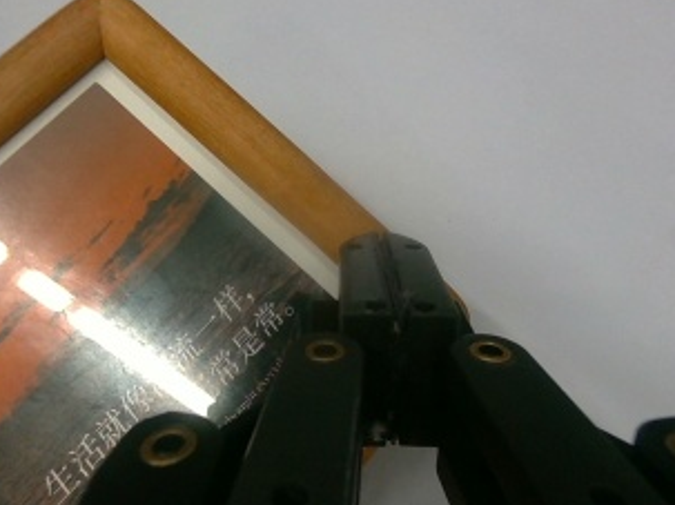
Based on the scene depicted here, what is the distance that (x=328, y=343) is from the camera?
0.07 m

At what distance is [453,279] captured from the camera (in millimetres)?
162

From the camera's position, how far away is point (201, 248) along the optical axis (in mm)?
98

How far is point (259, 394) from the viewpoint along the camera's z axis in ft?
0.31

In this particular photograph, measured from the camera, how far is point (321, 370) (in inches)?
2.67

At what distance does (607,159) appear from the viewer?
186mm

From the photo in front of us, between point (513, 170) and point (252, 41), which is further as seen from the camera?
point (252, 41)

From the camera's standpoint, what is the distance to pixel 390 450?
0.447 feet

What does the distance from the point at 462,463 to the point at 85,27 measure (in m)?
0.10

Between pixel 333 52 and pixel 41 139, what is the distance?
0.465 ft

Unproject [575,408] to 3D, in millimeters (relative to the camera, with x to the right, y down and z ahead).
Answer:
(29, 19, 60)

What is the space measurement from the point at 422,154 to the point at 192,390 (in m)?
0.13

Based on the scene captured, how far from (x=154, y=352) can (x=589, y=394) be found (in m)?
0.12

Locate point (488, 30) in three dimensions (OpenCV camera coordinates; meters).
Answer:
(0.068, -0.100, 0.218)

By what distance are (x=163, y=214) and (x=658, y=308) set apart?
0.15m

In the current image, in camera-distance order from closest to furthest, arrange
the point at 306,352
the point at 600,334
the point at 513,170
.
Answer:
the point at 306,352 < the point at 600,334 < the point at 513,170

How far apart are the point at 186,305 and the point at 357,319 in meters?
0.04

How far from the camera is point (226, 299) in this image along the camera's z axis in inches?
3.82

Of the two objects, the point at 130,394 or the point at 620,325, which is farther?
the point at 620,325

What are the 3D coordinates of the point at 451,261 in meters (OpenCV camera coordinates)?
(0.039, 0.003, 0.165)

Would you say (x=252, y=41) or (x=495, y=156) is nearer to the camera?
(x=495, y=156)

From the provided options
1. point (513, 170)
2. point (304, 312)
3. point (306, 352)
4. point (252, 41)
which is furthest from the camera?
point (252, 41)

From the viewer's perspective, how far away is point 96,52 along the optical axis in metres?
0.10
